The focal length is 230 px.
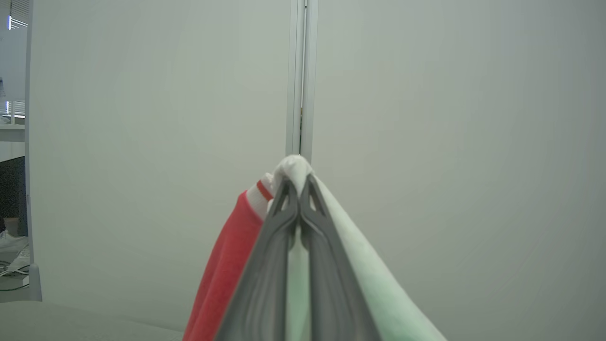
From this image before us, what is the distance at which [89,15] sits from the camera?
74.5 centimetres

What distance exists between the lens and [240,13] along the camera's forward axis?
26.06 inches

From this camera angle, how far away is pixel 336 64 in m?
0.624

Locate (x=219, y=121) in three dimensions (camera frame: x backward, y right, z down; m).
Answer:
(-0.674, -0.235, -0.134)

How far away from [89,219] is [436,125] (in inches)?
43.79

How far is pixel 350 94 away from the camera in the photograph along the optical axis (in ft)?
2.030

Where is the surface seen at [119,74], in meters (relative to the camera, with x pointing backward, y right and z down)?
(-0.727, -0.584, -0.301)

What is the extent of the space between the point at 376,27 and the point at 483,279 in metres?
0.705

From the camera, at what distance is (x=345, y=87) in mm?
620

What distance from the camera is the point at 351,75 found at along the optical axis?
617 millimetres

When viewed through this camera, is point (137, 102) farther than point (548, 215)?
Yes

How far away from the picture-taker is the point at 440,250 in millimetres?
585

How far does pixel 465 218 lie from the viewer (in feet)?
1.884

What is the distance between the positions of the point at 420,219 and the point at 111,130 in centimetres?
96.5

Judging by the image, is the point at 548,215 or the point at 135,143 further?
the point at 135,143

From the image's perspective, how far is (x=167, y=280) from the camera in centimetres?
71.2

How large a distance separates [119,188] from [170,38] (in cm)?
50.2

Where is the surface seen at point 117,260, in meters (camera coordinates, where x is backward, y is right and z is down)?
(-0.747, -0.609, 0.307)

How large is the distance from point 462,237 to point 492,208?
101 mm

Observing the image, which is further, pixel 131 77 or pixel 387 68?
pixel 131 77

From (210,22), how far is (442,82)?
26.26 inches
